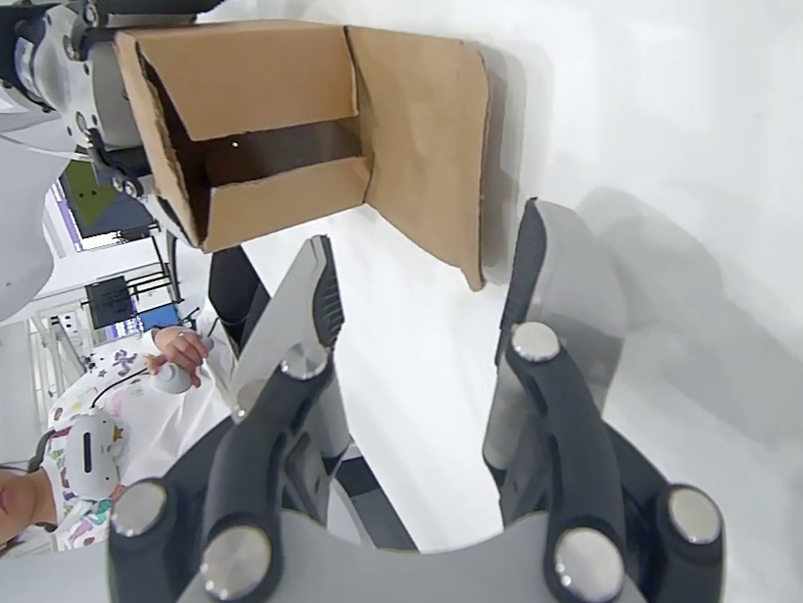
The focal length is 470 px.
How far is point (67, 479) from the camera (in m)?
0.843
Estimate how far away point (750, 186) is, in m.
0.083
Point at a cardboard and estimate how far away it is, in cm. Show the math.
Position in the image: (265, 127)
Opposite edges: (291, 225), (316, 23)
Size in the image = √((316 - 291)² + (225 - 23)²) = 204 px
Physical size ≈ 8.1 cm
Distance from the camera = focal length · physical size / size in the image = 470 · 8.1 / 204 = 18.7 cm
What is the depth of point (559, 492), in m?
0.065
